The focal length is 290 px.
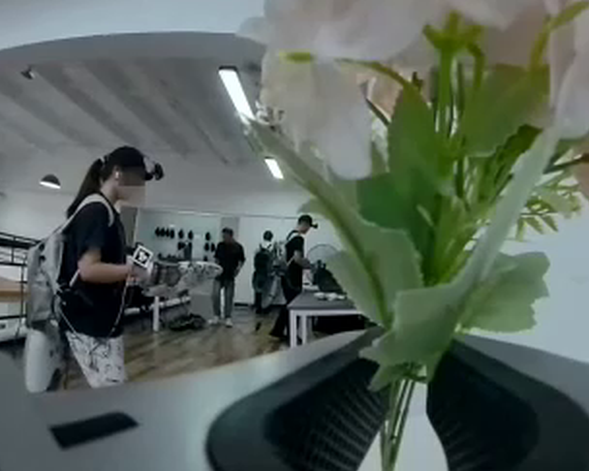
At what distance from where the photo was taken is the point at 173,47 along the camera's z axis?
1.466 m

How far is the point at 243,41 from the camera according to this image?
1.362 meters

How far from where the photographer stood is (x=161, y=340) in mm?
3839

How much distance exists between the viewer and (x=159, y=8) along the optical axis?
1.362 metres

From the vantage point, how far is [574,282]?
1.392 ft

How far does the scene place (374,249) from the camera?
88 mm
